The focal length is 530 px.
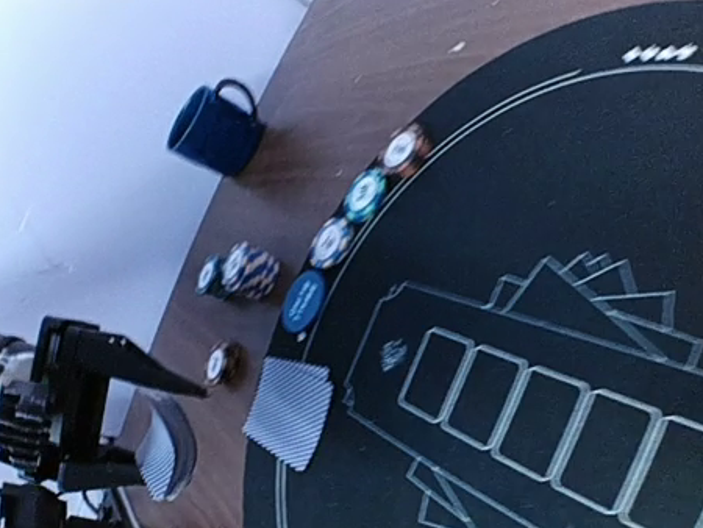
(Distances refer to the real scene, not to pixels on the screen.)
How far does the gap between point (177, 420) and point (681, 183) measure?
26.7 cm

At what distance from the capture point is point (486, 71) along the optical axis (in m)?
0.340

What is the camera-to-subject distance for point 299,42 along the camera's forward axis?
2.140 ft

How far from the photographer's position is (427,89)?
1.275ft

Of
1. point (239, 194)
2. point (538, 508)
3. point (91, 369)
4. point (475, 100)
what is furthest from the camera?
point (239, 194)

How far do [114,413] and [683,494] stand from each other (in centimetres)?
69.2

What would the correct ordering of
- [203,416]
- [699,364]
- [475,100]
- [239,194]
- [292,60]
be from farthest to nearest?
[292,60], [239,194], [203,416], [475,100], [699,364]

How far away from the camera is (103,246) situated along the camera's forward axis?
2.146ft

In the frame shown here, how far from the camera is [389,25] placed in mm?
479

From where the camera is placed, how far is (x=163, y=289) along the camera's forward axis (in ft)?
2.319

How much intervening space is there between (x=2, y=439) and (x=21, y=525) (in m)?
0.329

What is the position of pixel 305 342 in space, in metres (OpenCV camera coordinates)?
(-0.033, 0.057, 0.379)

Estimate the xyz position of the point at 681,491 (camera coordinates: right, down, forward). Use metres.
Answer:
(0.124, 0.085, 0.159)

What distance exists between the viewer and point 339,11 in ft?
1.952

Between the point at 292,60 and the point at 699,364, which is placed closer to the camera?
the point at 699,364

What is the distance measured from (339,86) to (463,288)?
11.74 inches

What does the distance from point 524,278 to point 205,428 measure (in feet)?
1.072

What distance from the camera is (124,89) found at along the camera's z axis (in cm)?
63.3

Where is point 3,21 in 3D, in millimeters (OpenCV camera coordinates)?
(-441, -311, 526)

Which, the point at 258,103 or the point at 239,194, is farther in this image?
the point at 258,103

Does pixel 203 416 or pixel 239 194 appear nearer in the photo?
pixel 203 416

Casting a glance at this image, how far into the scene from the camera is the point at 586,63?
0.898 ft

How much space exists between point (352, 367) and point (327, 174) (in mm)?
190
